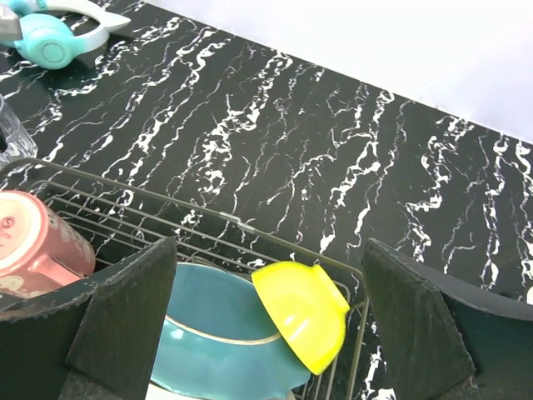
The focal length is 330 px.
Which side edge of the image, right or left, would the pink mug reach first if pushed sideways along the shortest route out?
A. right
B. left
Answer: B
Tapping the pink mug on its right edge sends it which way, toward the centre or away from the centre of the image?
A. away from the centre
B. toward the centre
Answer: A
